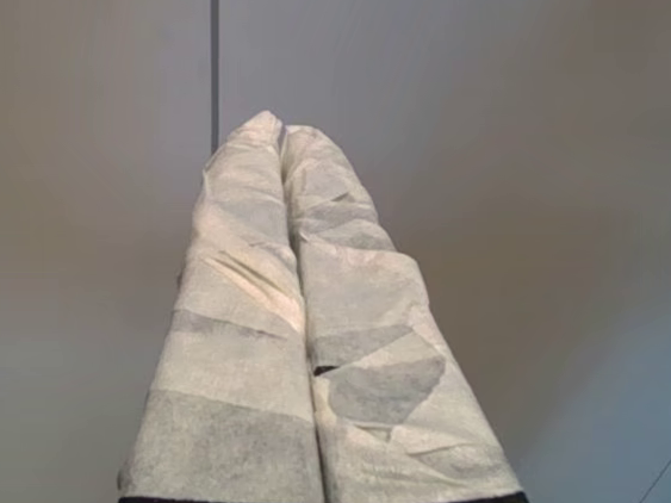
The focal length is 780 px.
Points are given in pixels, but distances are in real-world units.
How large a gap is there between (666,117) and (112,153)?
32.7 cm

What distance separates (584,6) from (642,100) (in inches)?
3.07

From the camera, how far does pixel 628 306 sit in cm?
60.2

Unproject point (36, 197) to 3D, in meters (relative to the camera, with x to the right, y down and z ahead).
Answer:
(-0.186, -0.033, 0.458)

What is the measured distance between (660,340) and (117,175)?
0.428 metres

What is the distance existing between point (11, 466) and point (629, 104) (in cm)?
55.1

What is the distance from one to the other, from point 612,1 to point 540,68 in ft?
0.160

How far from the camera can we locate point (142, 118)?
43.2 centimetres

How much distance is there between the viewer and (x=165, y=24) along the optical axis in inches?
15.56

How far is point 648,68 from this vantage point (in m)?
0.462

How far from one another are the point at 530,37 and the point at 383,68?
0.264 ft

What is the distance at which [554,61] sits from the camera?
1.472 feet

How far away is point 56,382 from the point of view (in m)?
0.578

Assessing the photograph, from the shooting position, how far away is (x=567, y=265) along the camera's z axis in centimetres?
56.3

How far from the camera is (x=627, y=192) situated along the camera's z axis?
52.5 cm

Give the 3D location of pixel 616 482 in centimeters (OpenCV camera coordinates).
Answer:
(25.0, 20.9, 77.6)

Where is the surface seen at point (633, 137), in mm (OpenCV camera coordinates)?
(175, -69, 494)

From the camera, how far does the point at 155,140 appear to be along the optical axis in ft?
1.454
